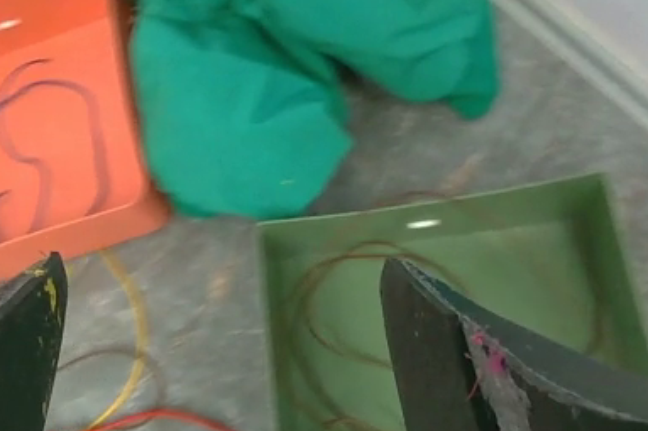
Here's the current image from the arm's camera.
Input: Pushing it away from the image centre, which direction does the orange tray at x=10, y=149 go: right or left? Return JSON.
Output: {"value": "left"}
Input: If the robot turns its camera a little to the right, does the orange tray at x=10, y=149 move toward the middle of the view? Return JSON.
Output: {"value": "no"}
Input: Ignoring the half of the frame that the part of the green tray at x=533, y=250 is in, which half remains to look at, right or left? Return JSON.
Output: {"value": "left"}
